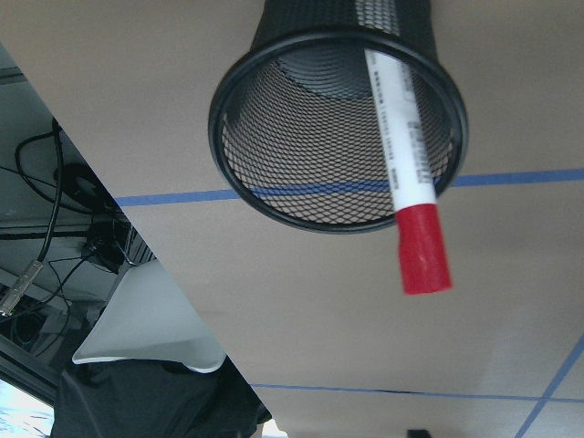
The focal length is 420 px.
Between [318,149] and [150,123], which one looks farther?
[150,123]

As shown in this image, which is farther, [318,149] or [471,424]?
[471,424]

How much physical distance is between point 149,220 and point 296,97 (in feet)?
0.620

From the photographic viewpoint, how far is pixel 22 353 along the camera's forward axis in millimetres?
954

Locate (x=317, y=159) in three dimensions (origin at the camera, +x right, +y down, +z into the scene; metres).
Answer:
(0.013, -0.032, 0.218)

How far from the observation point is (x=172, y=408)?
2.755ft

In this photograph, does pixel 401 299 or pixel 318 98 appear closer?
pixel 318 98

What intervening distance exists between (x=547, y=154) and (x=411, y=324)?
239 mm

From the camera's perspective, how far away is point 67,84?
0.891ft

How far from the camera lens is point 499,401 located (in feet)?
1.885

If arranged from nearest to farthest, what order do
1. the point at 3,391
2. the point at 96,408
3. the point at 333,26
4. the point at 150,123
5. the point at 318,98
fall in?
the point at 333,26 → the point at 318,98 → the point at 150,123 → the point at 96,408 → the point at 3,391

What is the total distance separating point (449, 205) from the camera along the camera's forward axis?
30.8 centimetres

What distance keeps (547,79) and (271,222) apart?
21.1 cm

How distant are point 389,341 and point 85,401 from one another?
2.207ft

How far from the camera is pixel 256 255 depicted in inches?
15.16

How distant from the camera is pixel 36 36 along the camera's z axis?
9.83 inches

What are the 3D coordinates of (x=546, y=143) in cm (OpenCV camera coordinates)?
(15.5, -4.7, 25.8)

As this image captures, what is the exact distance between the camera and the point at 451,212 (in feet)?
1.026

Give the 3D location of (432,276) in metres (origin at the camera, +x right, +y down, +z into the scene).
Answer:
(0.045, 0.018, 0.137)

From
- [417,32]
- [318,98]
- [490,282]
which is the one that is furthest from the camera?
[490,282]

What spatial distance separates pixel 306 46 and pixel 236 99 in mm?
49

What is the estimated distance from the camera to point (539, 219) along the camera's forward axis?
0.307m

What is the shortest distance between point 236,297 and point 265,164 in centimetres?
27.6
